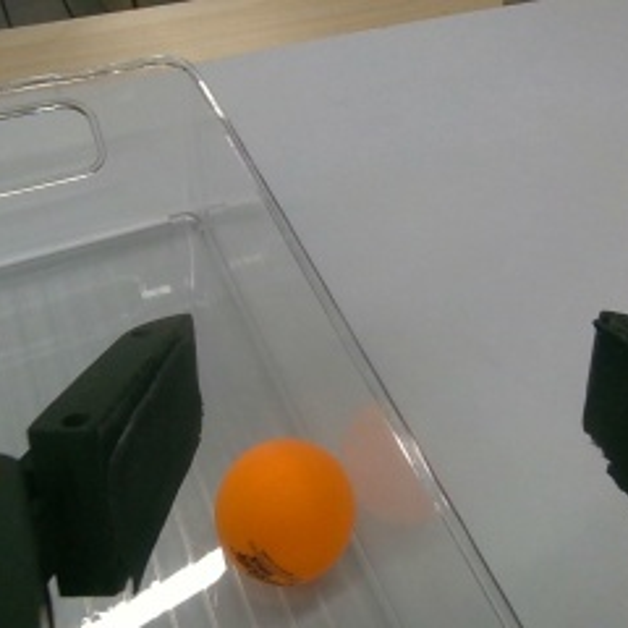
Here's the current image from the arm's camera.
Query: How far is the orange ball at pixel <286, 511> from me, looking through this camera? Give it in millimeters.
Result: roughly 152 mm
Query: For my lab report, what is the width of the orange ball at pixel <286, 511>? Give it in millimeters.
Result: roughly 39 mm
